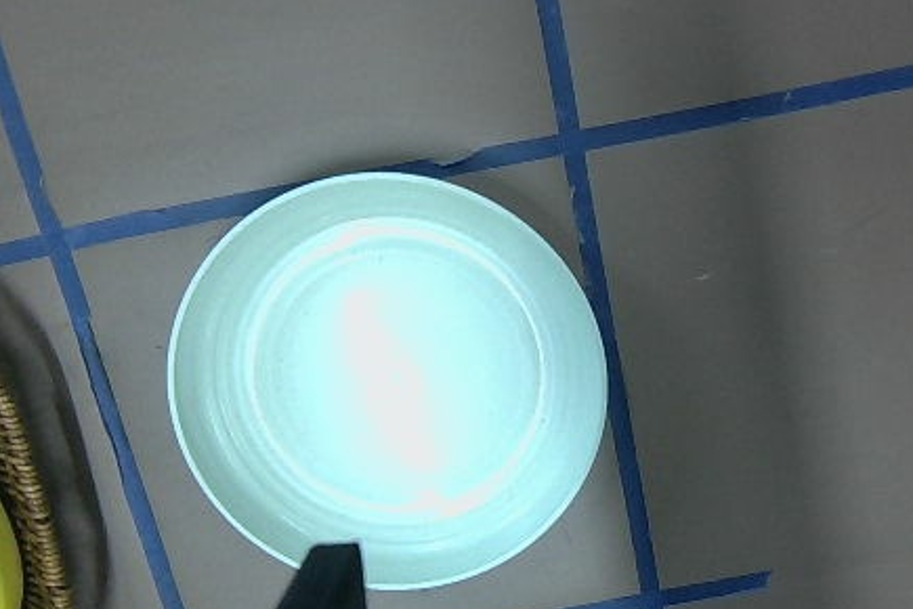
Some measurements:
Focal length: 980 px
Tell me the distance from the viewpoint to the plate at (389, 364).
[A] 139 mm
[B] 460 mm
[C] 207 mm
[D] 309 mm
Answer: B
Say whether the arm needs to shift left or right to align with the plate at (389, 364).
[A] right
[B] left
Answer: B
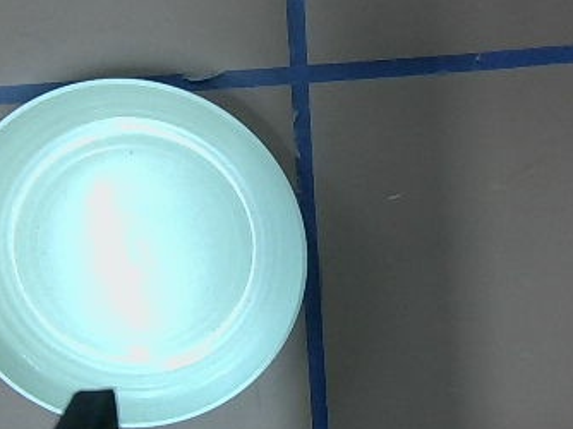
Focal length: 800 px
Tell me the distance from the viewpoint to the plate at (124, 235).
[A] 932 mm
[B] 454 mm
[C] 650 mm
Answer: B
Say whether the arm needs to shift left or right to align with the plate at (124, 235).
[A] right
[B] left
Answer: B
